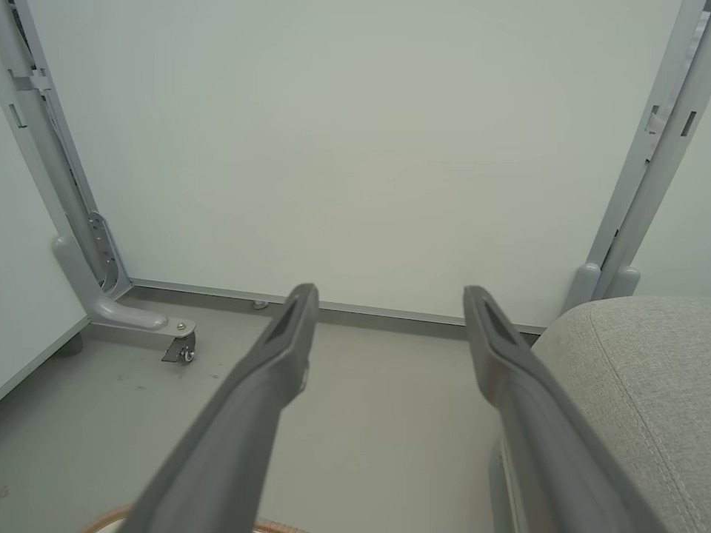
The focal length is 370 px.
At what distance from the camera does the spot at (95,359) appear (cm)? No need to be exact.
75 cm from the camera.
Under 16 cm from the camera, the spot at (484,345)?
Yes.
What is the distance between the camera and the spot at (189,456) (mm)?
Around 62 mm.
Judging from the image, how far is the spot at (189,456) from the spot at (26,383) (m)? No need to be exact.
It comes to 0.89 m.
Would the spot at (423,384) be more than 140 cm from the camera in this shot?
No.
